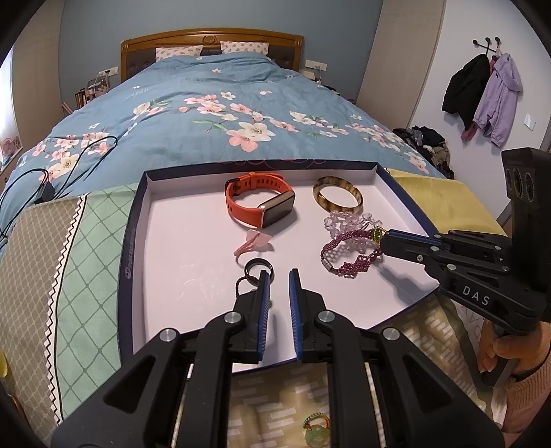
Nearer to camera: the blue floral duvet @ 224,114, or the pink charm @ 253,243? Answer in JSON. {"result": "pink charm"}
Please tell me the depth of the spot at 157,190 as seen from the camera. Give it in centimeters. Answer in JSON. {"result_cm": 19.2}
how far away is the spot at 217,57 from the camera in this shot
Give it in centimeters. Answer in JSON. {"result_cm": 131.1}
what depth is the spot at 184,89 at
Give it in centimeters. Answer in JSON. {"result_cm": 63.7}
For this photo, is the shallow white box lid @ 165,248 or the spot at 344,380 closer to the camera? Answer in JSON. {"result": "spot at 344,380"}
depth from camera for the spot at 198,144
Give it in centimeters. Answer in JSON. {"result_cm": 38.2}
